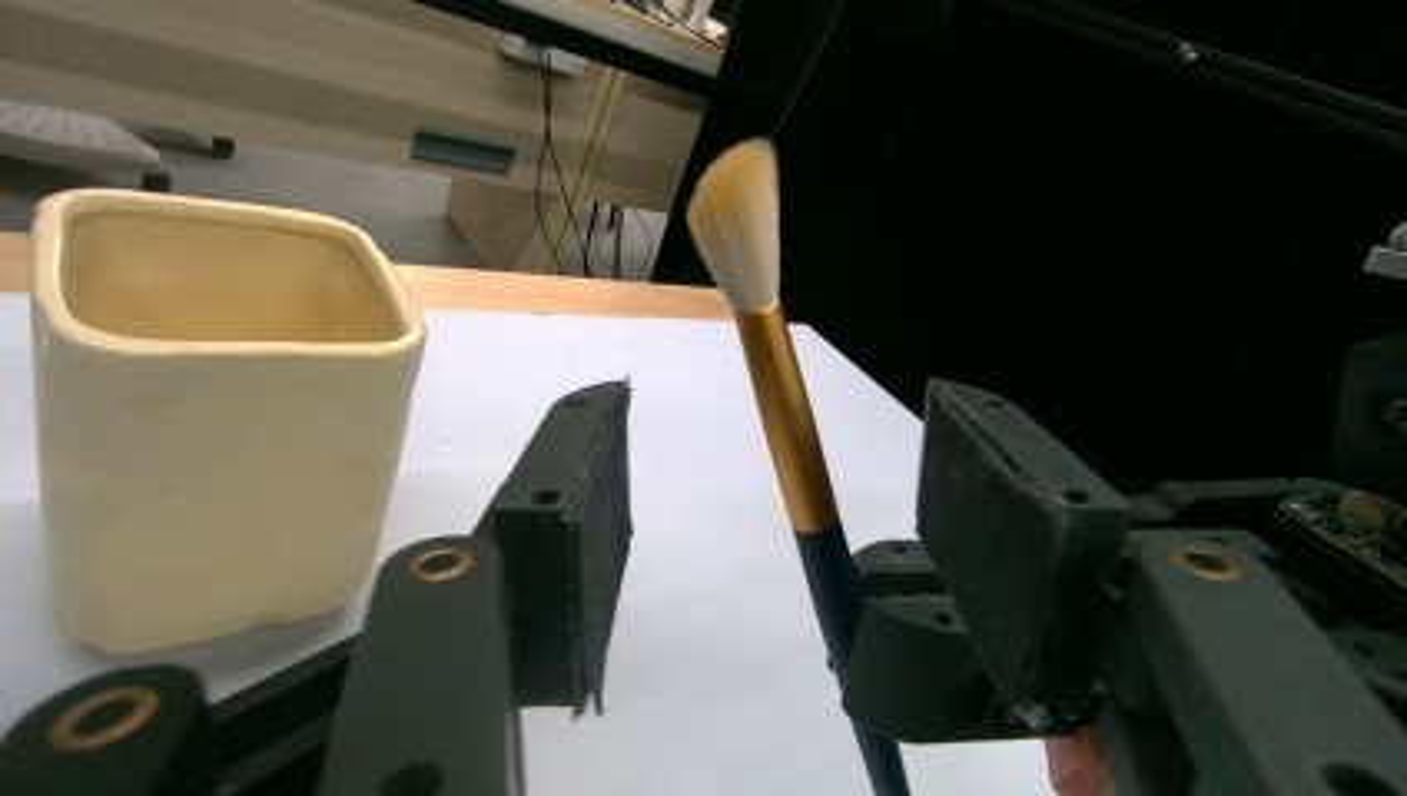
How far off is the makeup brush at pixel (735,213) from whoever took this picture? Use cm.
8.9 centimetres

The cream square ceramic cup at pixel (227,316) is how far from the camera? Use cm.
23.2 centimetres

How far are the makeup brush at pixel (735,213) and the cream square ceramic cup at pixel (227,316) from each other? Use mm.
213 millimetres

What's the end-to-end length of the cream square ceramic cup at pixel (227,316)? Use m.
0.128 metres

